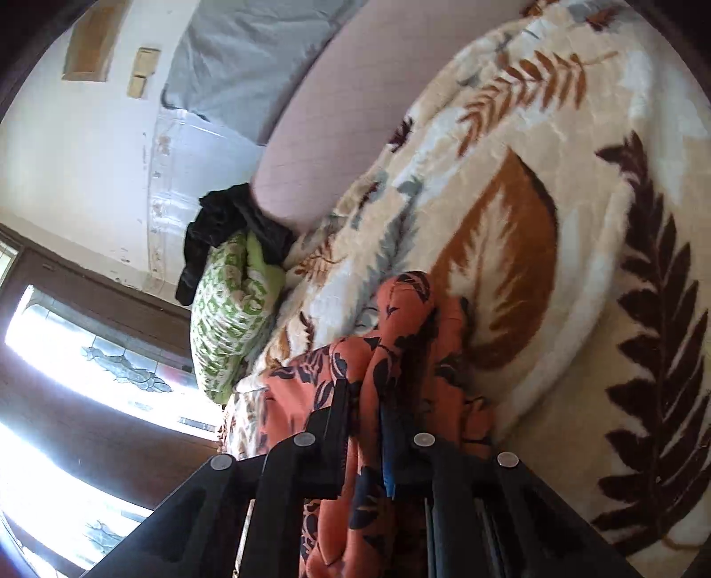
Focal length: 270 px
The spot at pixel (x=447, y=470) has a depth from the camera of 6.4 cm.
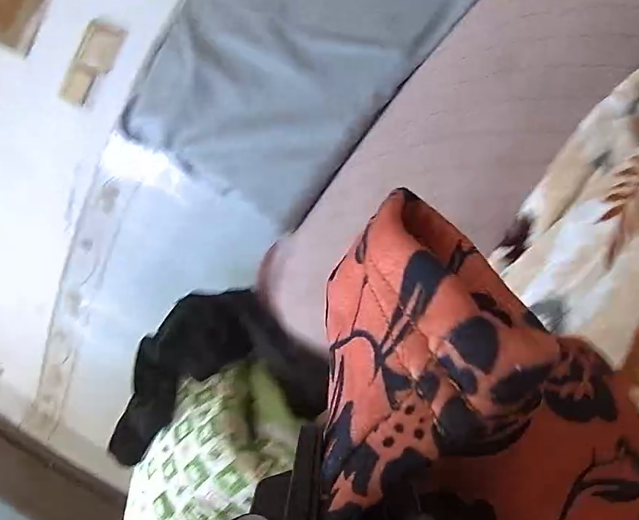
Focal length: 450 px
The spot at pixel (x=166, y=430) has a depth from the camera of 63.2 cm.
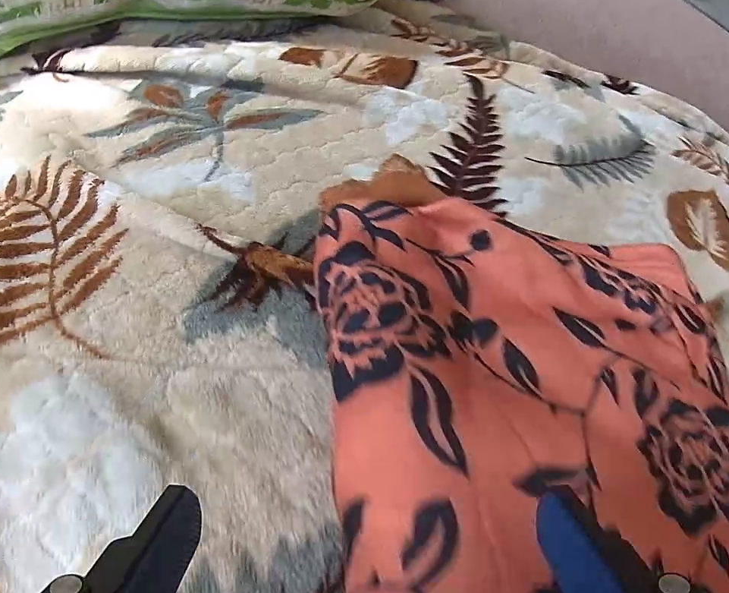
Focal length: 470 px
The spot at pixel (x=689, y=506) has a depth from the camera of 14.8 cm.
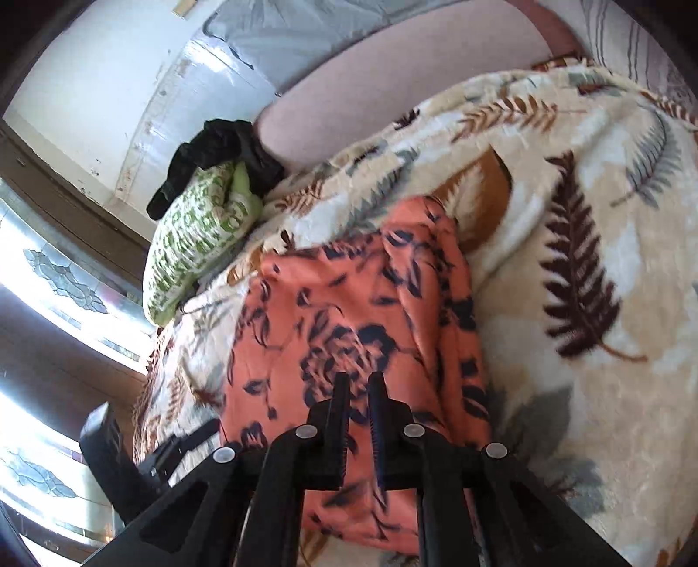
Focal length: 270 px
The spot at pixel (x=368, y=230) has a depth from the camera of 31.5 cm.
